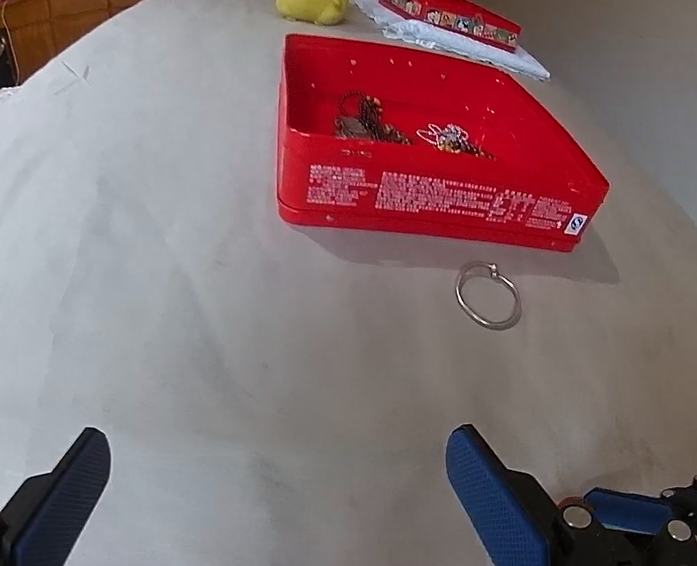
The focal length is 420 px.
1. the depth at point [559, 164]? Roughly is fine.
approx. 34 centimeters
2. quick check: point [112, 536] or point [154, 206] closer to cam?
point [112, 536]
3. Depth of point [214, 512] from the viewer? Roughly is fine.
approx. 15 centimeters
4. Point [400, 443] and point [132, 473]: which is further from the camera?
point [400, 443]
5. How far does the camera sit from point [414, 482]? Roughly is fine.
approx. 18 centimeters
